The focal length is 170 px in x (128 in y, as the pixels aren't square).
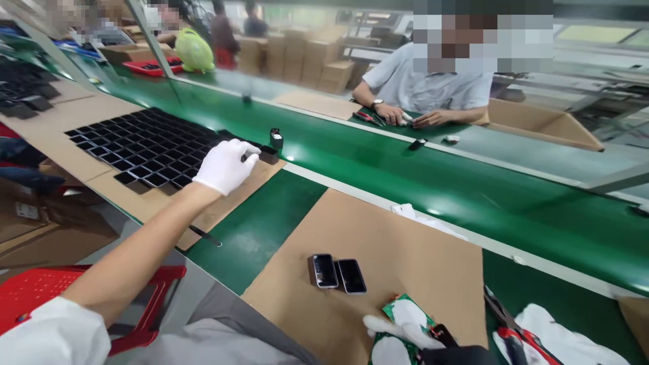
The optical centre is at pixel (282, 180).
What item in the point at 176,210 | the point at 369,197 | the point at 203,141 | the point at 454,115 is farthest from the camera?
the point at 454,115

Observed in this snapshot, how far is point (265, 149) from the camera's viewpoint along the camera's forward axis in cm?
48.9

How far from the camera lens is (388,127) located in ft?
2.418

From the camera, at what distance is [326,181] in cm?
46.2

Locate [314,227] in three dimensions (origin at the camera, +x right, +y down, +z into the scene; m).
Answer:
(0.069, 0.135, 0.361)

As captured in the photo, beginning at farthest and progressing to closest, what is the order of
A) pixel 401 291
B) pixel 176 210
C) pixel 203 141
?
pixel 203 141, pixel 401 291, pixel 176 210

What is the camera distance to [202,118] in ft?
3.719

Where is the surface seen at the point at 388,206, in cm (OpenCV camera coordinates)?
(26.2, 8.5, 41.5)

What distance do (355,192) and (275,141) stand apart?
32.2cm

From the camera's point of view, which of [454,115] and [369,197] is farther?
[454,115]

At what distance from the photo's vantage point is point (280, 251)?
32.7 cm

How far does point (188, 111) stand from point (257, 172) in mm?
1123

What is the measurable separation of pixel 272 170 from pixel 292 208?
16.5 centimetres

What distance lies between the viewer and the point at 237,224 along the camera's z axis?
0.366 m

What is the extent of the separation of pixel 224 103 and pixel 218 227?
0.927 metres

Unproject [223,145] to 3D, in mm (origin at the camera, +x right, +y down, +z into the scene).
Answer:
(-106, -85, 305)

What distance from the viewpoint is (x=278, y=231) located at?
1.166ft

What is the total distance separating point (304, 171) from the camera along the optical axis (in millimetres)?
492

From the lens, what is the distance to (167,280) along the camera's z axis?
0.814 meters

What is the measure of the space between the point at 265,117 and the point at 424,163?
697mm

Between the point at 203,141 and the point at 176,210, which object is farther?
the point at 203,141

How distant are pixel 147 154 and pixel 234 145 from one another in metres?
0.304

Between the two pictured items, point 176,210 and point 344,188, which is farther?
point 344,188
